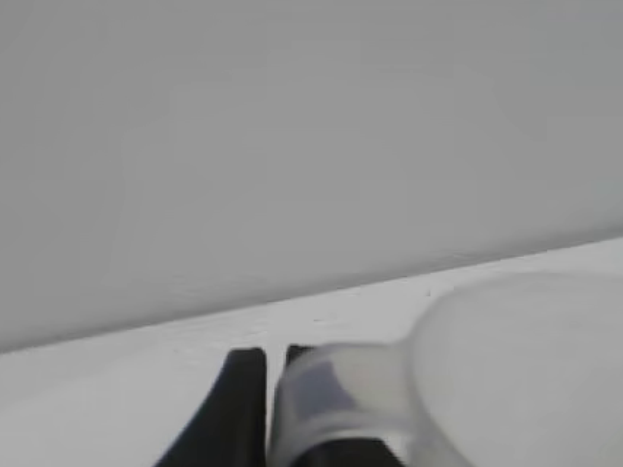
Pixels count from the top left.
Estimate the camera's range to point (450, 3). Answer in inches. 14.6 in
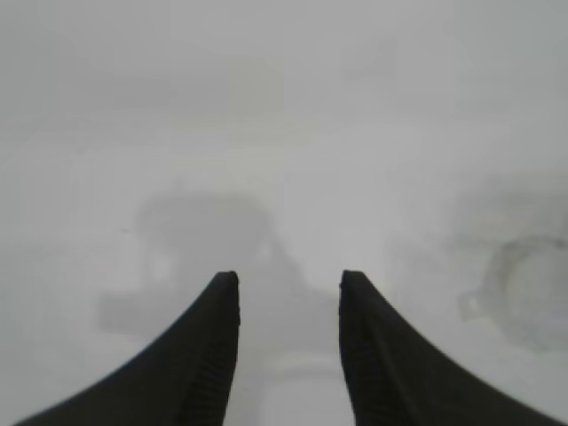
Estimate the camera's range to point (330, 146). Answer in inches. 12.4 in
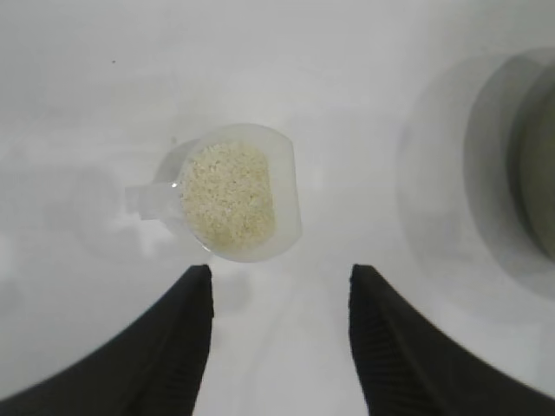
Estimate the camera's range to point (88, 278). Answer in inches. 10.4 in
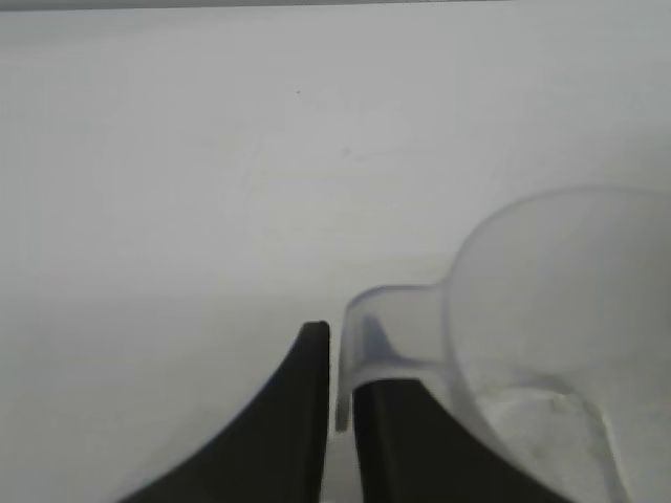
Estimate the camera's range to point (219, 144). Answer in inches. 10.3 in
